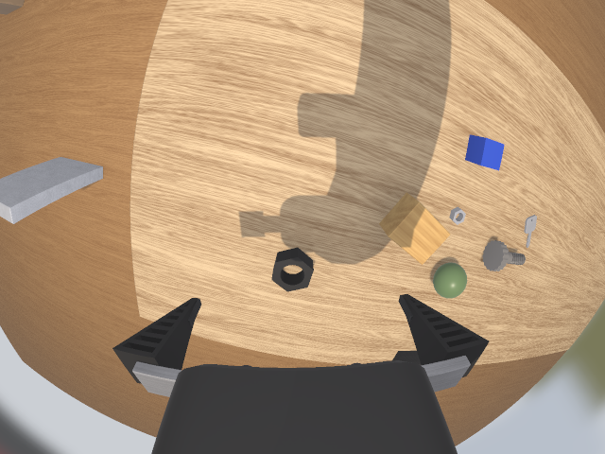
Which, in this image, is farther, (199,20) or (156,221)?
(156,221)

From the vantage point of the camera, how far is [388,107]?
206mm

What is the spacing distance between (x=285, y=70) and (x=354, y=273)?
0.720ft

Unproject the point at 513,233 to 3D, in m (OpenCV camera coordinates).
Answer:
(0.287, 0.008, 0.262)

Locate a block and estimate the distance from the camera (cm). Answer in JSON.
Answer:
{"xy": [414, 228], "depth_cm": 22.1}

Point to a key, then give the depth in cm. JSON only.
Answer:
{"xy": [529, 227], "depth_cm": 25.6}

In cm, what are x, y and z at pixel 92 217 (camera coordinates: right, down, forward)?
(-117.9, -5.6, 108.4)

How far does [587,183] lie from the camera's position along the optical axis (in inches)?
9.01

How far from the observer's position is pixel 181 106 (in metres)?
0.20

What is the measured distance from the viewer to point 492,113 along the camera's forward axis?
7.97 inches

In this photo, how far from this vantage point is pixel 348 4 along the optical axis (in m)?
0.17

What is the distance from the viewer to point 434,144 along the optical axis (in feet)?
0.72

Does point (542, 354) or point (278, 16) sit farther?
point (542, 354)

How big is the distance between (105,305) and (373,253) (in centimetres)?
188.8

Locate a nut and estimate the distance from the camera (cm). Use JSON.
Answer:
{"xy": [295, 278], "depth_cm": 26.8}

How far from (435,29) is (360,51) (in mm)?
86

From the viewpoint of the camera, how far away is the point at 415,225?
220 millimetres

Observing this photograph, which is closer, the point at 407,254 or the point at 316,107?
the point at 316,107

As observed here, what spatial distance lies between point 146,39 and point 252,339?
4.049 ft

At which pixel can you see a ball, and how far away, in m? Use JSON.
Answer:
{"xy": [450, 280], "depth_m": 0.244}

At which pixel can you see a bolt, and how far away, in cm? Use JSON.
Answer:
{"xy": [499, 256], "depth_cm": 24.0}

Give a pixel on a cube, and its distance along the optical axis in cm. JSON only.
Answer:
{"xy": [484, 151], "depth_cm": 19.4}

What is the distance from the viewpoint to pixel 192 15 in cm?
16.4
